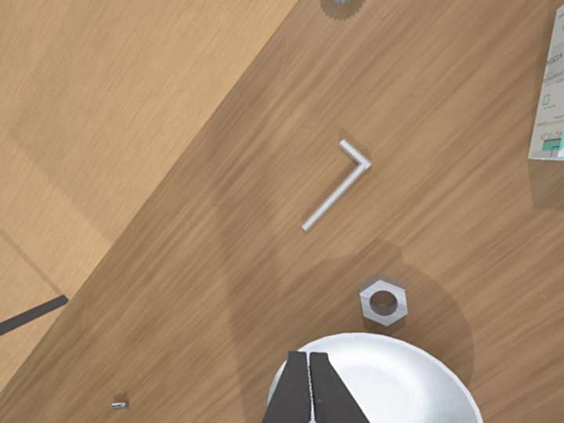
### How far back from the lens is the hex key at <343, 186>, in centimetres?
23 centimetres

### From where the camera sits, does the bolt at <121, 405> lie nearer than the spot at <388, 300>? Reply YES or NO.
NO

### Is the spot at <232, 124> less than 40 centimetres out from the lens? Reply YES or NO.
YES

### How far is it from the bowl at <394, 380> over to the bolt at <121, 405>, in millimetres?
283 millimetres

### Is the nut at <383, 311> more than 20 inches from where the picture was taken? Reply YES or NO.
NO

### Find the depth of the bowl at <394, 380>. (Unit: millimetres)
250 millimetres

